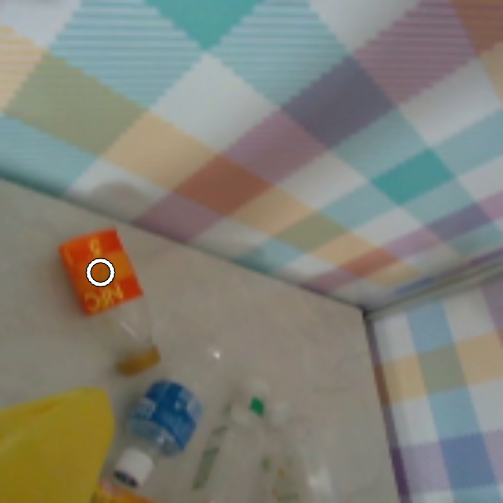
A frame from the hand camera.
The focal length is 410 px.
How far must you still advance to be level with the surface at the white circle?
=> The surface at the white circle: 286mm.
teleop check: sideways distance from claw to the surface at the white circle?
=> Estimate: 210mm to the left.
